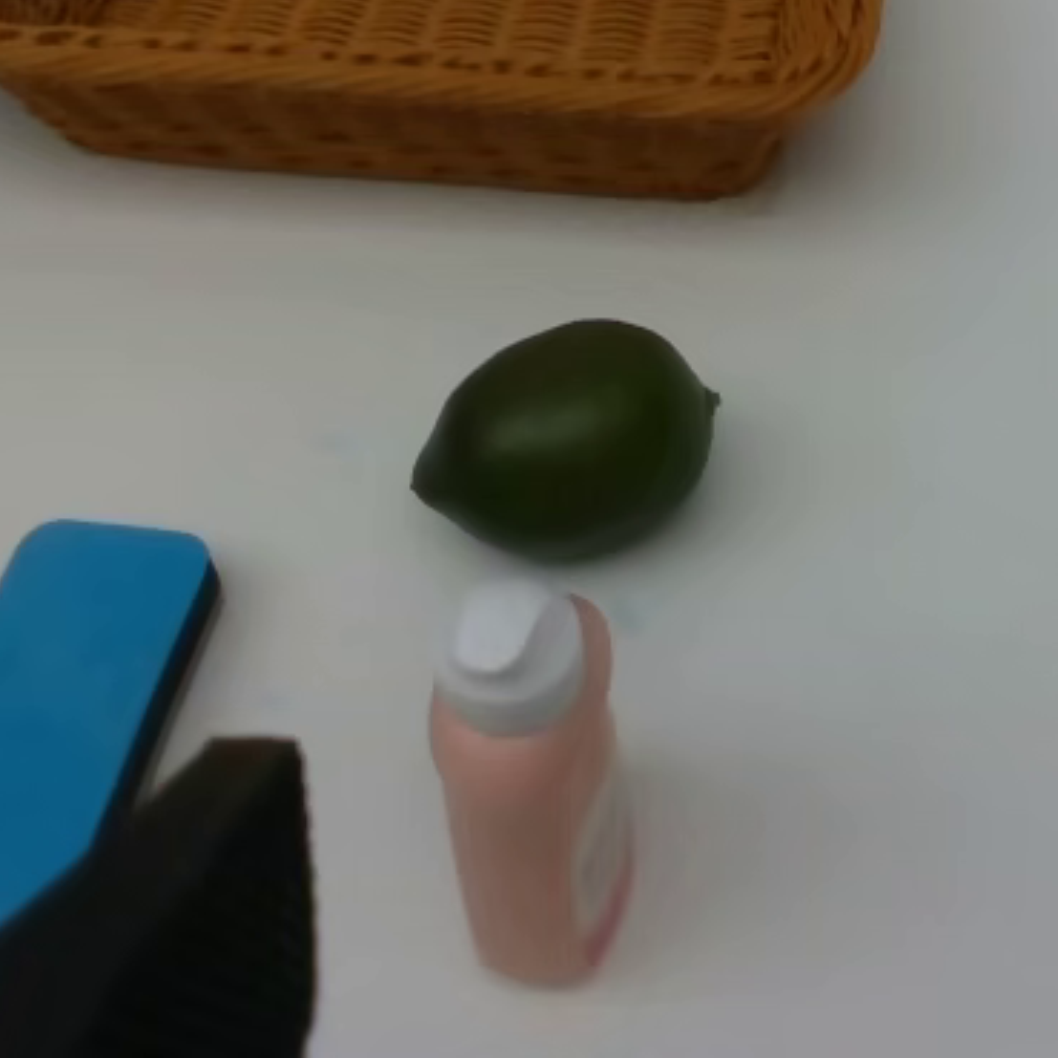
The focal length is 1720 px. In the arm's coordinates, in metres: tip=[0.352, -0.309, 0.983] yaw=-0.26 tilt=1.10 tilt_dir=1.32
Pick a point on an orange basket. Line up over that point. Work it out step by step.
Orange basket: pixel (394, 127)
Going straight down, the gripper lands: below the picture
Offset right in the picture ≈ -0.098 m
Offset up in the picture ≈ 0.329 m
Picture right, in the arm's axes = (cos(yaw), sin(yaw)) = (cos(-0.26), sin(-0.26)) = (0.966, -0.257)
Picture up, in the arm's axes = (-sin(yaw), cos(yaw)) = (0.257, 0.966)
Move = offset right × picture right + offset up × picture up = -0.098 × (0.966, -0.257) + 0.329 × (0.257, 0.966) = (-0.010, 0.343) m
Goal = tip + move = (0.352, -0.309) + (-0.010, 0.343) = (0.342, 0.034) m
Distance to move = √((-0.010)² + 0.343²) = 0.343 m
Lined up already (within 0.02 m)? 0.343 ≥ 0.02, so no
